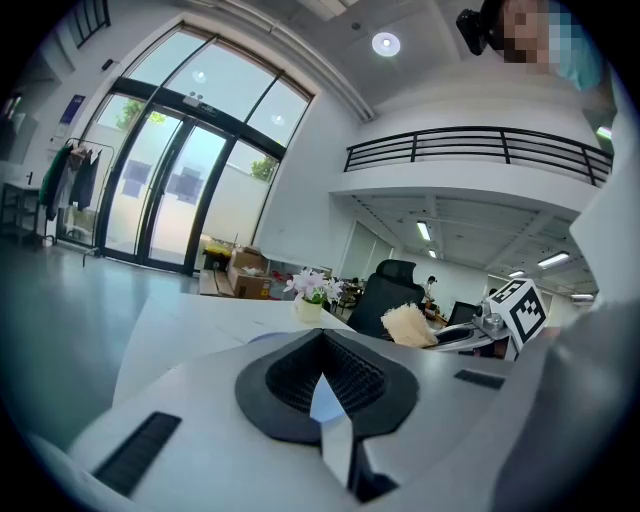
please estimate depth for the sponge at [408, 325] 0.19 metres
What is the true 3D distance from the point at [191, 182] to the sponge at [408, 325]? 2.92 metres
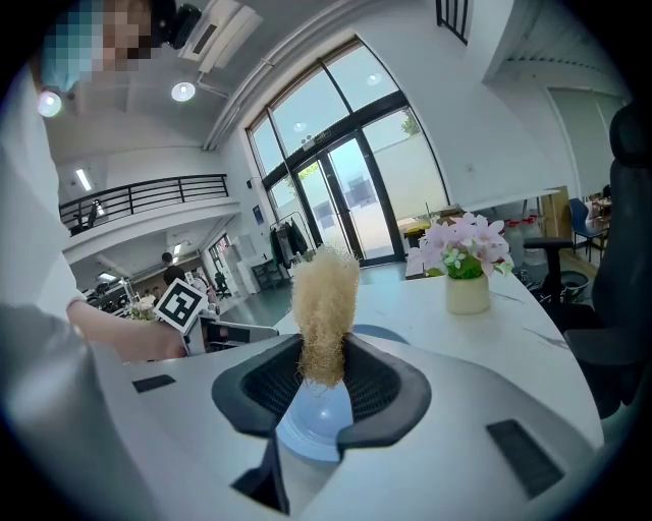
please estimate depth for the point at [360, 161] 2.38 metres
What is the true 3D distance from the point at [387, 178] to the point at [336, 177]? 0.93 metres
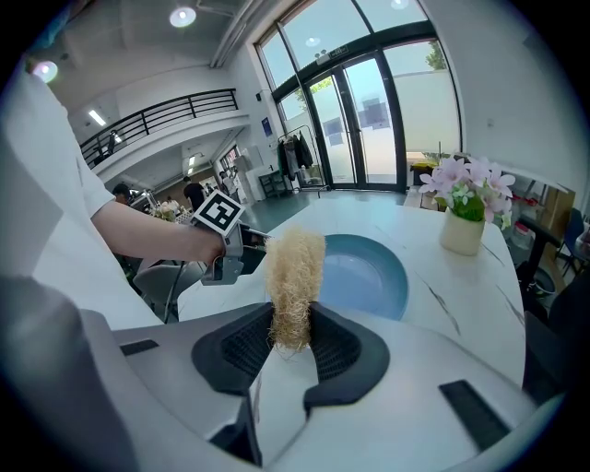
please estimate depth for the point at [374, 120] 1.73 metres
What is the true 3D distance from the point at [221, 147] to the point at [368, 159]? 5.32 metres
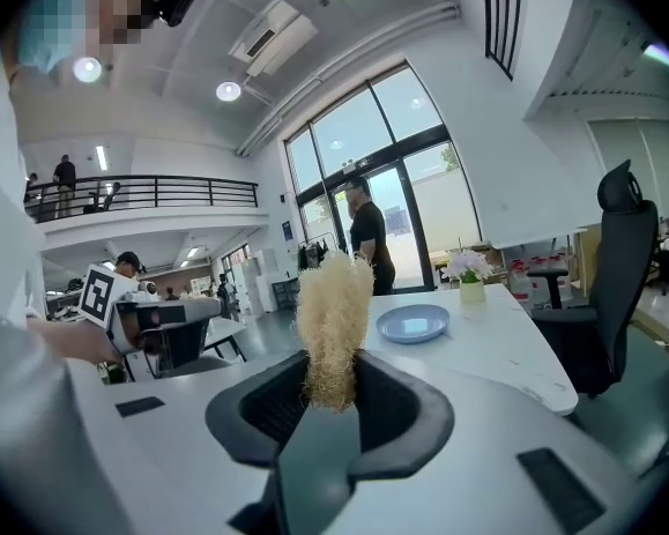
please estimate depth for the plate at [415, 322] 0.59 metres
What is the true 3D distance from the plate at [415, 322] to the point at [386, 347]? 0.18 metres
